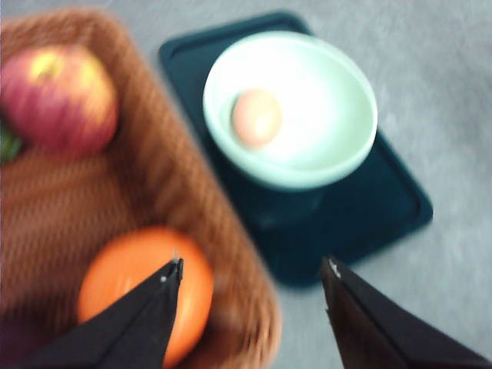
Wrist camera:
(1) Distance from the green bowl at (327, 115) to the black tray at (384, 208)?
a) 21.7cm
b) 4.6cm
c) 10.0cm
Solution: c)
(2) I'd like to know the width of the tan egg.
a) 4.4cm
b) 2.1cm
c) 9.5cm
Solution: a)
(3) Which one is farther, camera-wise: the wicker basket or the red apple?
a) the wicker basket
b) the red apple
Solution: a)
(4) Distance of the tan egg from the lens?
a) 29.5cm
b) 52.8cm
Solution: a)
